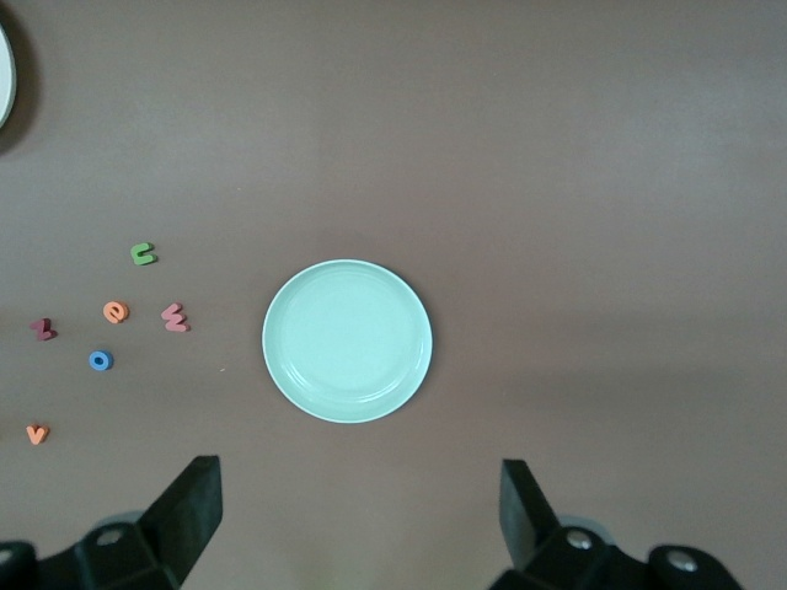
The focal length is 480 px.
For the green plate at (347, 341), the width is eight inches.
